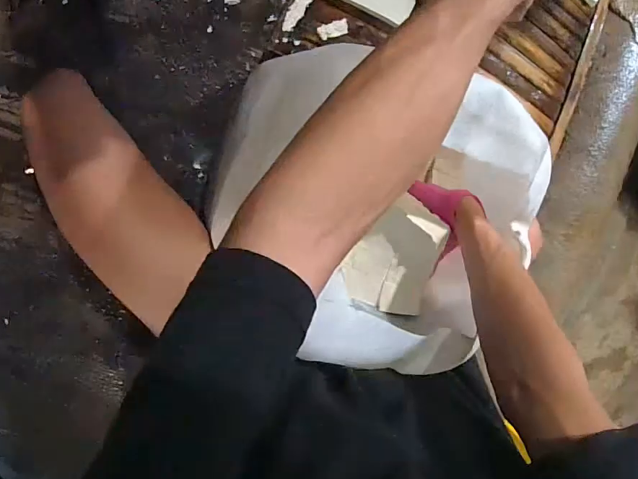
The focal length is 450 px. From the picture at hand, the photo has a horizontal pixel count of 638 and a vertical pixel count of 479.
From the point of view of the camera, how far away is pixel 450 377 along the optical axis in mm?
417

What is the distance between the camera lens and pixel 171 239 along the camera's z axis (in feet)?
1.465

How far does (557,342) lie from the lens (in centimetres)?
26.9

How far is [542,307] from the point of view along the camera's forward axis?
0.986 feet

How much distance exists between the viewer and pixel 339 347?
1.110 ft

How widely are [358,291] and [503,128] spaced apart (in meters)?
0.284

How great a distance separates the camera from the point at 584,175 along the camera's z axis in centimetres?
85.9

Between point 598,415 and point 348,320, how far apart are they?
195mm

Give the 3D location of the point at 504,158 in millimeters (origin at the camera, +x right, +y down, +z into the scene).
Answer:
(156, -70, 352)

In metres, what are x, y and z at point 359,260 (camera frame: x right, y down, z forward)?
(0.050, 0.025, 0.547)

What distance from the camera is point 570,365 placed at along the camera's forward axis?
0.831 feet

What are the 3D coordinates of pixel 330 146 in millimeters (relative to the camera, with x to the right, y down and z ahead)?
(5, -49, 232)

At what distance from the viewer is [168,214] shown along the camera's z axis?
1.484 feet

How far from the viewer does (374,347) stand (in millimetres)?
345

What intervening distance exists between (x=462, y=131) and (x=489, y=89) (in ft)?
0.165
